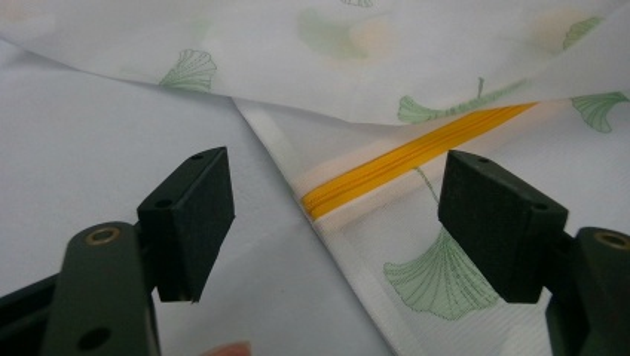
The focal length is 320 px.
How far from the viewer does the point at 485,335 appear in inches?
4.60

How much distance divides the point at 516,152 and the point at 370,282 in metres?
0.10

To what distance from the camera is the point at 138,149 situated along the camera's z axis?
15.7 centimetres

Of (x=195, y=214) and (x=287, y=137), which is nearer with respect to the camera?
(x=195, y=214)

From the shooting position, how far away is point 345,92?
16.9cm

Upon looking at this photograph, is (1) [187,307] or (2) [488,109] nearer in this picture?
(1) [187,307]

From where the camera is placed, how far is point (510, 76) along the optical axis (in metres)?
0.18

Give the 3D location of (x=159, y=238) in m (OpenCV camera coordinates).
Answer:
(-0.034, 0.013, 0.071)

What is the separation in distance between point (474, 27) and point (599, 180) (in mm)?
110

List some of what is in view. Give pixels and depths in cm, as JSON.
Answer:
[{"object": "bright orange zipper", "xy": [415, 152], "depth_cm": 15.4}]

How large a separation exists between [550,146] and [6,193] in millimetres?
255

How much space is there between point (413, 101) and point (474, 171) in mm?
88

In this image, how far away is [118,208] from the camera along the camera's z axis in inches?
5.56

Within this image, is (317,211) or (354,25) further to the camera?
(354,25)

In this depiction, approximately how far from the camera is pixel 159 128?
0.534 ft

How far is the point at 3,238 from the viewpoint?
13.4 centimetres

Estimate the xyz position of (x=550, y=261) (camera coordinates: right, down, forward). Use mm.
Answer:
(54, 19, 73)

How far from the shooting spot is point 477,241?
88 mm
